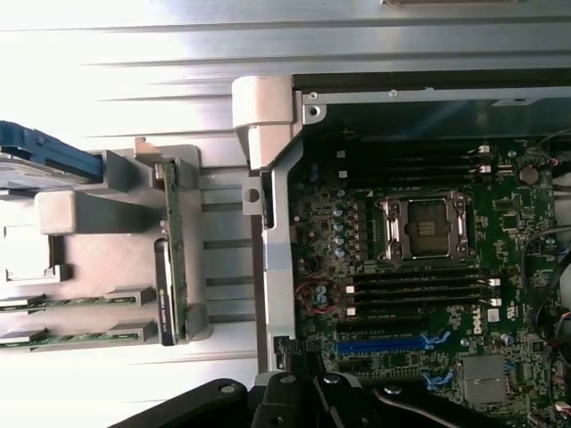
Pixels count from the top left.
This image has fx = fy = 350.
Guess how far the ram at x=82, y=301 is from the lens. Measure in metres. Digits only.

0.353

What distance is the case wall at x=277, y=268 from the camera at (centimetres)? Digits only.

21.2

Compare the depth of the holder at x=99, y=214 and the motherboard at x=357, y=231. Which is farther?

motherboard

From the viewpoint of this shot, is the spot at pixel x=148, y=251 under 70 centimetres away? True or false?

true

